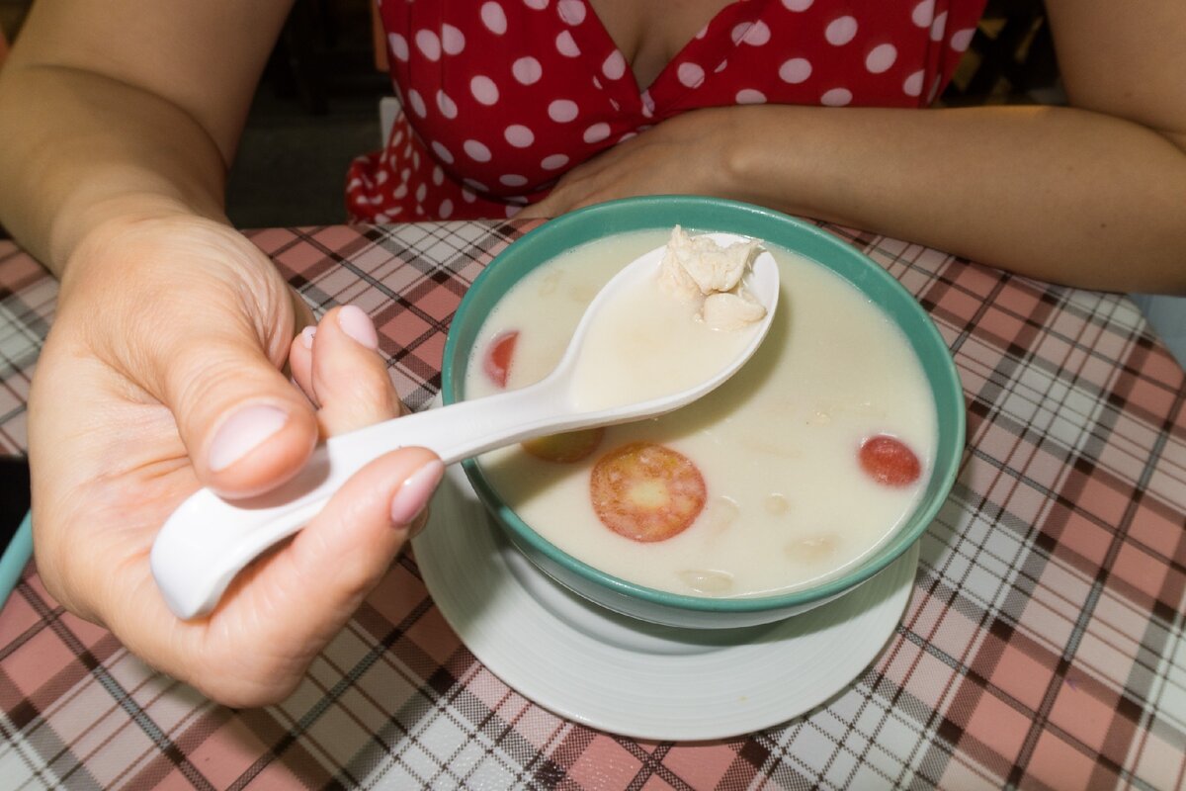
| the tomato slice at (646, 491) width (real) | 3.7 cm. |
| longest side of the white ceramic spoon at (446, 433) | 16.4 cm. |
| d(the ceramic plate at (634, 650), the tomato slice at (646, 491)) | 4.9 cm. |
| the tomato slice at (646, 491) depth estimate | 29.4 cm. |
